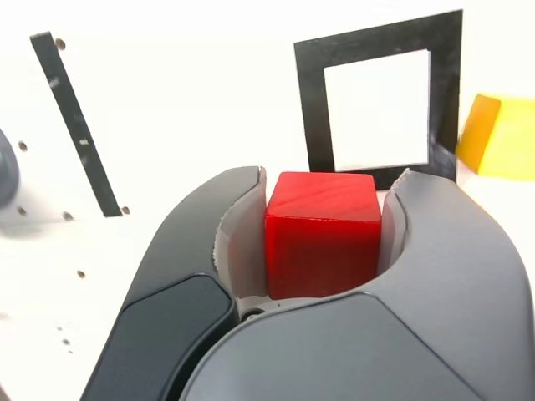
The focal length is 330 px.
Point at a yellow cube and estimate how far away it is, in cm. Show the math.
Pixel: (501, 138)
Edges: (494, 177), (500, 95)
Size in the image = √((500 - 494)² + (177 - 95)²) = 82 px
Actual size ≈ 4.2 cm
Distance = focal length × actual size / size in the image = 330 × 4.2 / 82 = 16.9 cm
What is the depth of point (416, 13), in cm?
18.5
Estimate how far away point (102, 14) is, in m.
0.221
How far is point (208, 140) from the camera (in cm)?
24.3
